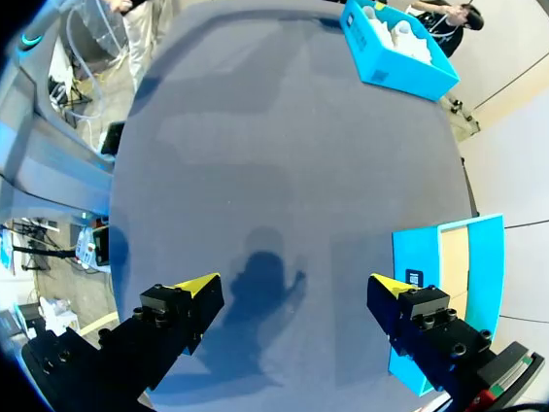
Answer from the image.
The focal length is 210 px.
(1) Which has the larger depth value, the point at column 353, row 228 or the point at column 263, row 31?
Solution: Looks like the point at column 263, row 31.
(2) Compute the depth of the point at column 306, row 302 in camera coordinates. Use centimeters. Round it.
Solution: Maybe 36 cm.
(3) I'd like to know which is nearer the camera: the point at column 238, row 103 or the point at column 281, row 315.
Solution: I'd say the point at column 281, row 315.
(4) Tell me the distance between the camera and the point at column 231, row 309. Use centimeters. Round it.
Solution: 35 cm.
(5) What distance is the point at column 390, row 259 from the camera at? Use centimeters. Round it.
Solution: Depth: 38 cm.
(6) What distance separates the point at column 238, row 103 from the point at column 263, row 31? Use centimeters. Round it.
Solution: Somewhere around 33 cm.
